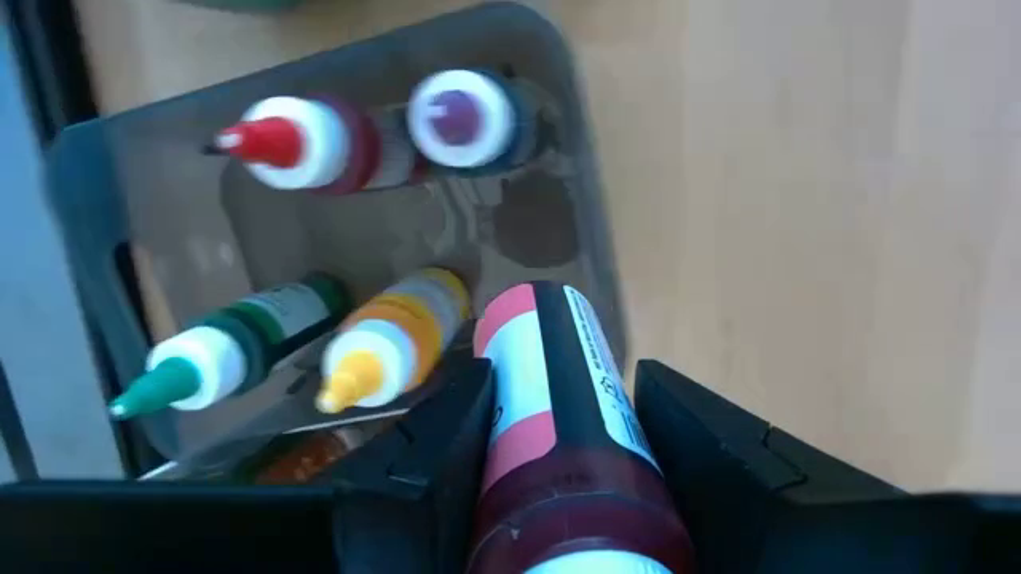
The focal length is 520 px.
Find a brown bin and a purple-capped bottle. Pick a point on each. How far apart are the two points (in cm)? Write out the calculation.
Brown bin: pixel (567, 239), depth ≈ 25.2 cm
Purple-capped bottle: pixel (458, 120), depth ≈ 14.5 cm
Difference across the image ≈ 4.7 cm
Depth difference = 25.2 - 14.5 = 10.7 cm
Total distance = √(difference across the image² + depth difference²) = √(4.7² + 10.7²) = 11.7 cm
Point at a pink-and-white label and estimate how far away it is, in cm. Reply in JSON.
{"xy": [519, 375], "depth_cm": 9.1}
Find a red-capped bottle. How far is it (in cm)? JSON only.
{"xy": [303, 144], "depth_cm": 15.2}
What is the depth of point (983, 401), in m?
0.249
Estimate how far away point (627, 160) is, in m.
0.240
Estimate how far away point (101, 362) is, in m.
0.276
